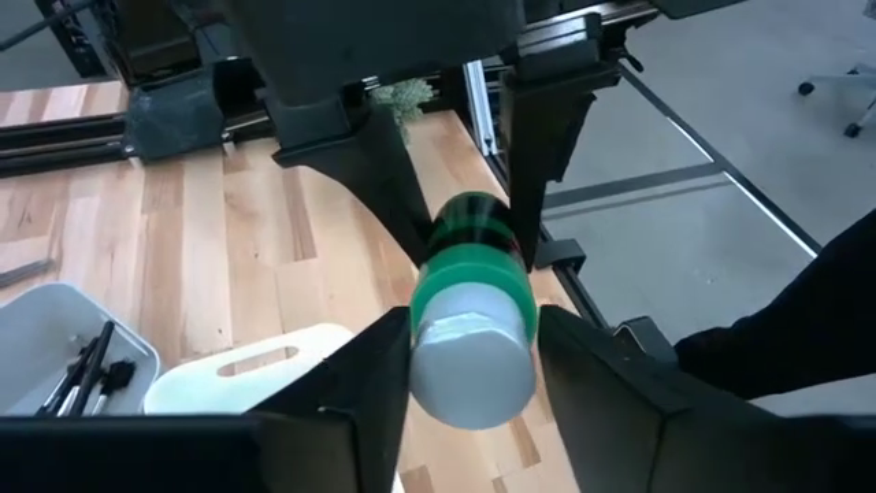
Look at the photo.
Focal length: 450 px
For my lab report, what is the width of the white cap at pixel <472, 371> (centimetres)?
It measures about 2.5 cm.
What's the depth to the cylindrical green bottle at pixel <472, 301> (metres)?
Its depth is about 0.101 m.
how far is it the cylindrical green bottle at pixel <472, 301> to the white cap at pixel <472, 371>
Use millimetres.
Somewhere around 16 mm.
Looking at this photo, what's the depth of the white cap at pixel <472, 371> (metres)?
The depth is 0.093 m.
